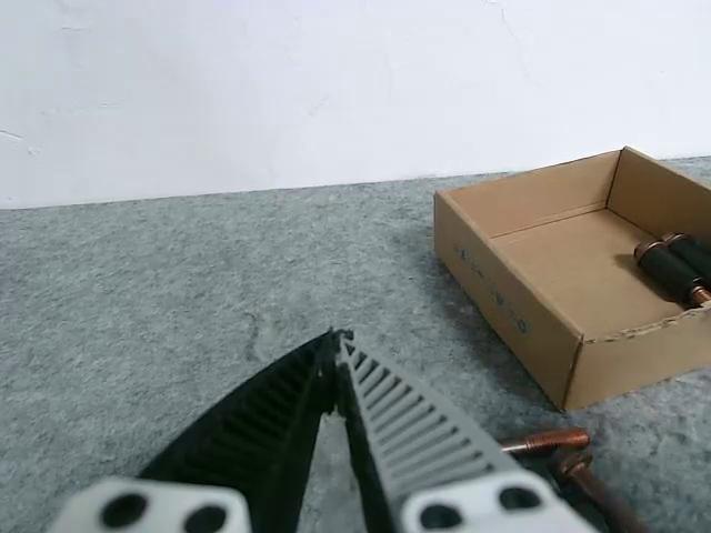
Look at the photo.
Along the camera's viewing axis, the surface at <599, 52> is 393mm out.
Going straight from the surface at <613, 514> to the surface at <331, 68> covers 342mm.
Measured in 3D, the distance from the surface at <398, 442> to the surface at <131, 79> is 396mm.
